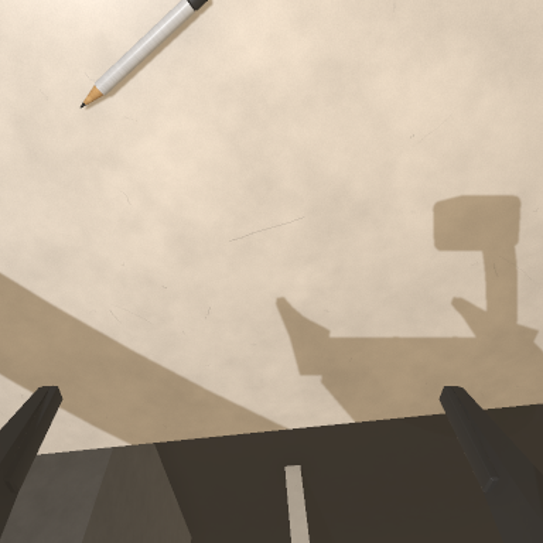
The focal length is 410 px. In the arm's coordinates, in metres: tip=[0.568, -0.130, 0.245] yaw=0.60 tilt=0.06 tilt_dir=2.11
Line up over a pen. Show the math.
Pen: pixel (143, 48)
Where the gripper would land: (249, 185)
Error right in the picture ≈ -0.056 m
Error up in the picture ≈ 0.079 m
Picture right, in the arm's axes = (cos(yaw), sin(yaw)) = (cos(0.60), sin(0.60)) = (0.825, 0.565)
Picture up, in the arm's axes = (-sin(yaw), cos(yaw)) = (-0.565, 0.825)
Move = error right × picture right + error up × picture up = -0.056 × (0.825, 0.565) + 0.079 × (-0.565, 0.825) = (-0.091, 0.034) m
Target = tip + move = (0.568, -0.130) + (-0.091, 0.034) = (0.477, -0.096) m
Length of the move = √((-0.091)² + 0.034²) = 0.097 m
Already lined up (within 0.02 m)? 0.097 ≥ 0.02, so no
